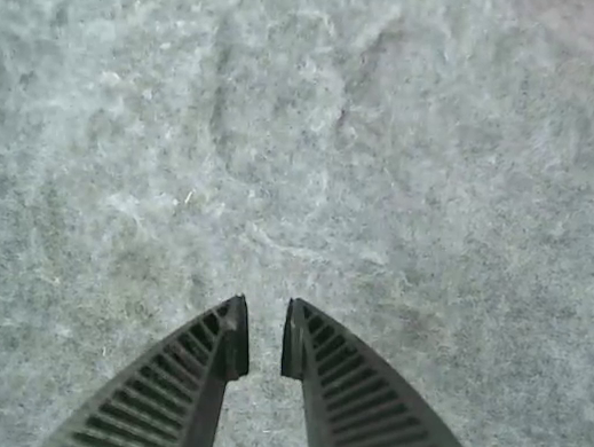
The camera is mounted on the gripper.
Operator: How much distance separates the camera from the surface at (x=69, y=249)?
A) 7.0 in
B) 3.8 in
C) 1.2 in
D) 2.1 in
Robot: A
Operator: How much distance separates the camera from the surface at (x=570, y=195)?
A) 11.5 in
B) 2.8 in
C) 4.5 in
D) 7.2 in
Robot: D
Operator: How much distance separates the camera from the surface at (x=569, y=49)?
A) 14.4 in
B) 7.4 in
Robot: B
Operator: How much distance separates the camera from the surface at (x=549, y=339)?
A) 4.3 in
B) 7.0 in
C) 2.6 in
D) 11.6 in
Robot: B
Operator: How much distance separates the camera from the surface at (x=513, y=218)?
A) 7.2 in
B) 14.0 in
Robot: A
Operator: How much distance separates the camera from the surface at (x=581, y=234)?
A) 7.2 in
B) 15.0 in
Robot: A
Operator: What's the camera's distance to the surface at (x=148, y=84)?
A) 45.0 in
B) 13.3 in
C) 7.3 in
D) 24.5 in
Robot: C
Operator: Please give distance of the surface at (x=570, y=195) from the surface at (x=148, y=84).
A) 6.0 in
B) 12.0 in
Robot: A
